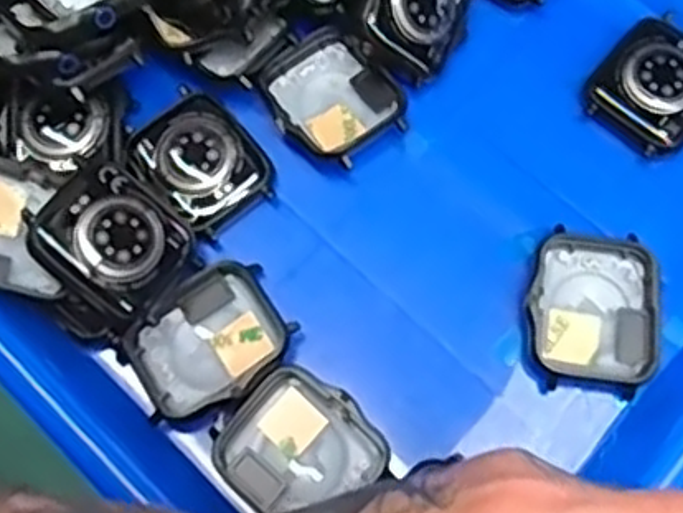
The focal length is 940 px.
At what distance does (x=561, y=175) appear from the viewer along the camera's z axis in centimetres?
30.7

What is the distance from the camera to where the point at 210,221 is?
29.8cm

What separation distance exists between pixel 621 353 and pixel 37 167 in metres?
0.184

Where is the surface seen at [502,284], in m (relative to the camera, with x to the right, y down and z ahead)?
(0.050, 0.008, 0.297)

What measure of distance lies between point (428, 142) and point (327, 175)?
36 mm

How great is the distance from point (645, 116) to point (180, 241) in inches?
6.03

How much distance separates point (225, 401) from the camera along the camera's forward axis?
275 mm

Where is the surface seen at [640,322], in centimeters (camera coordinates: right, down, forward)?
(9.0, 1.9, 28.9)

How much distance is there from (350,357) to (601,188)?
9.8cm

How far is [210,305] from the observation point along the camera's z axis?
0.294m

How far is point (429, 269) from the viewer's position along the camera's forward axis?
0.300 metres

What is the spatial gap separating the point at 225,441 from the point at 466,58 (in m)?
0.148

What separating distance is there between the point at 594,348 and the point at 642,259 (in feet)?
0.103

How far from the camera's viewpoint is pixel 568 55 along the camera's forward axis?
31.7cm

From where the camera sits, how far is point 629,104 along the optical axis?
0.302m

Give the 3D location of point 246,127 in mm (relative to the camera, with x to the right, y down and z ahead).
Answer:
(-31, -43, 310)

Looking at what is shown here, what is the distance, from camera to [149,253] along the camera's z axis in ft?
0.915

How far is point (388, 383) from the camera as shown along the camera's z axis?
290 millimetres
